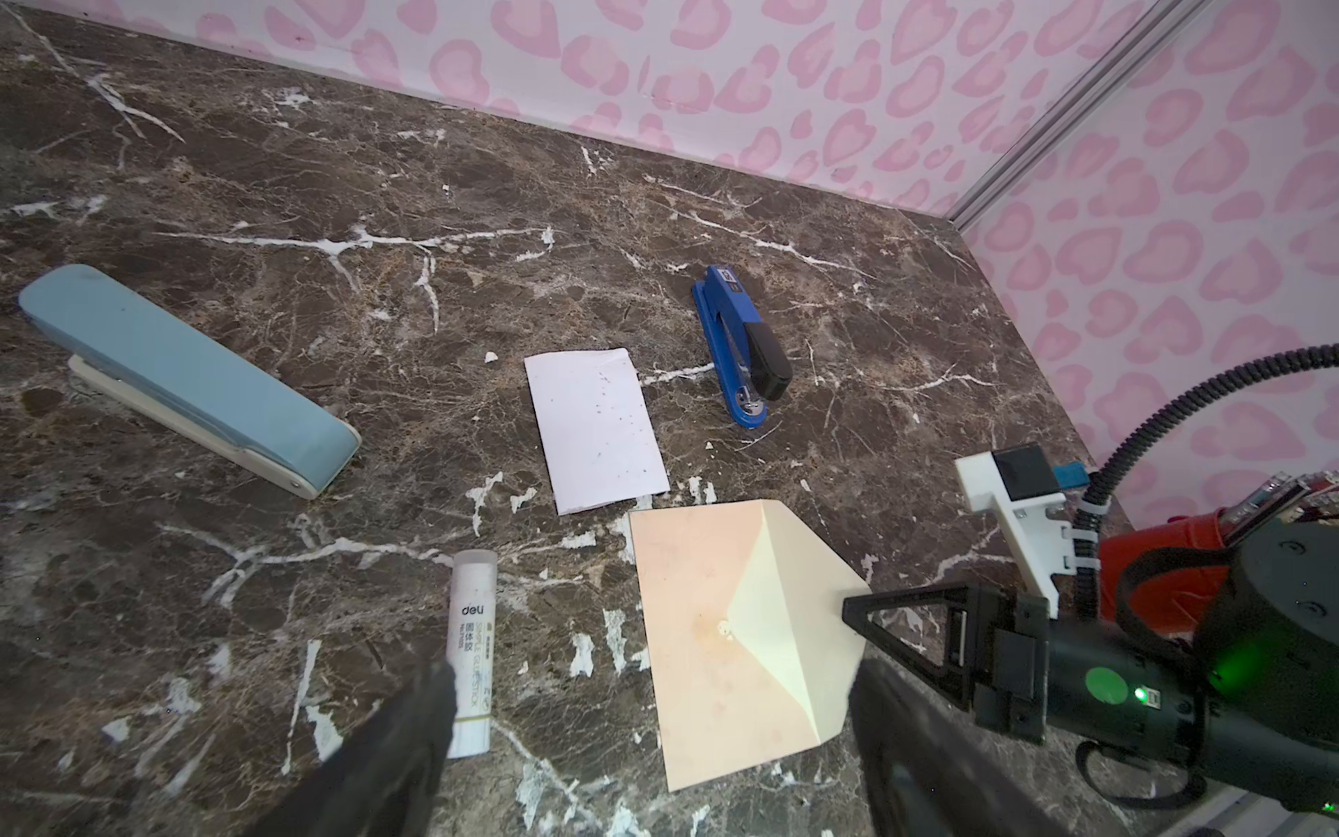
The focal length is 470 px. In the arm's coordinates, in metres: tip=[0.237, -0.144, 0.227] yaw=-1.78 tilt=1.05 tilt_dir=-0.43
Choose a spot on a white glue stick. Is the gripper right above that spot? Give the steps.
White glue stick: at (471, 653)
Spot straight below the gripper: (510, 713)
Gap right in the picture ≈ -0.028 m
Gap up in the picture ≈ 0.026 m
Picture right, in the arm's axes = (cos(yaw), sin(yaw)) = (cos(-1.78), sin(-1.78)) = (-0.208, -0.978)
Picture up, in the arm's axes = (-sin(yaw), cos(yaw)) = (0.978, -0.208)
Move = gap right · picture right + gap up · picture up = -0.028 · (-0.208, -0.978) + 0.026 · (0.978, -0.208) = (0.031, 0.022) m
Target = tip + move = (0.237, -0.144) + (0.031, 0.022) = (0.268, -0.122) m
Length of the move = √(0.031² + 0.022²) = 0.038 m
Lined up (within 0.02 m)? 0.038 ≥ 0.02, so no
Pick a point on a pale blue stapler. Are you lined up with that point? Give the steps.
Pale blue stapler: at (189, 377)
Spot straight below the gripper: (510, 713)
Gap right in the picture ≈ -0.184 m
Gap up in the picture ≈ 0.135 m
Picture right, in the arm's axes = (cos(yaw), sin(yaw)) = (cos(-1.78), sin(-1.78)) = (-0.208, -0.978)
Picture up, in the arm's axes = (-sin(yaw), cos(yaw)) = (0.978, -0.208)
Move = gap right · picture right + gap up · picture up = -0.184 · (-0.208, -0.978) + 0.135 · (0.978, -0.208) = (0.170, 0.152) m
Target = tip + move = (0.237, -0.144) + (0.170, 0.152) = (0.407, 0.008) m
Length of the move = √(0.170² + 0.152²) = 0.228 m
Lined up (within 0.02 m)? 0.228 ≥ 0.02, so no
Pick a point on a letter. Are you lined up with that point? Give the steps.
Letter: at (593, 427)
Spot straight below the gripper: (510, 713)
Gap right in the picture ≈ 0.034 m
Gap up in the picture ≈ 0.175 m
Picture right, in the arm's axes = (cos(yaw), sin(yaw)) = (cos(-1.78), sin(-1.78)) = (-0.208, -0.978)
Picture up, in the arm's axes = (-sin(yaw), cos(yaw)) = (0.978, -0.208)
Move = gap right · picture right + gap up · picture up = 0.034 · (-0.208, -0.978) + 0.175 · (0.978, -0.208) = (0.164, -0.070) m
Target = tip + move = (0.237, -0.144) + (0.164, -0.070) = (0.401, -0.214) m
Length of the move = √(0.164² + (-0.070)²) = 0.178 m
Lined up (within 0.02 m)? 0.178 ≥ 0.02, so no
